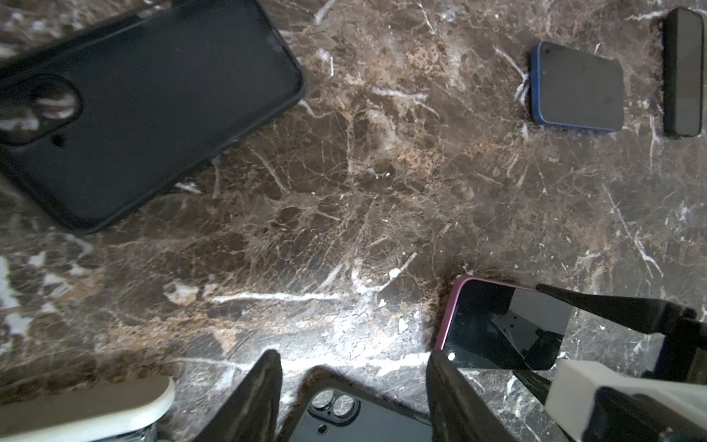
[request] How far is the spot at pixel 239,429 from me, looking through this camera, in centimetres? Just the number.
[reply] 6.2
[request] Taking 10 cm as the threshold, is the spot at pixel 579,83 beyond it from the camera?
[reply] yes
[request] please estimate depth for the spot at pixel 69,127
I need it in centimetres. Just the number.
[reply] 12.6
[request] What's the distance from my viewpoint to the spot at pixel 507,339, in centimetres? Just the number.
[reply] 22.1
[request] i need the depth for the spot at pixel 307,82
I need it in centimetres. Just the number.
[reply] 17.0
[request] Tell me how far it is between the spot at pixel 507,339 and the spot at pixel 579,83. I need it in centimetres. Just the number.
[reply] 24.6
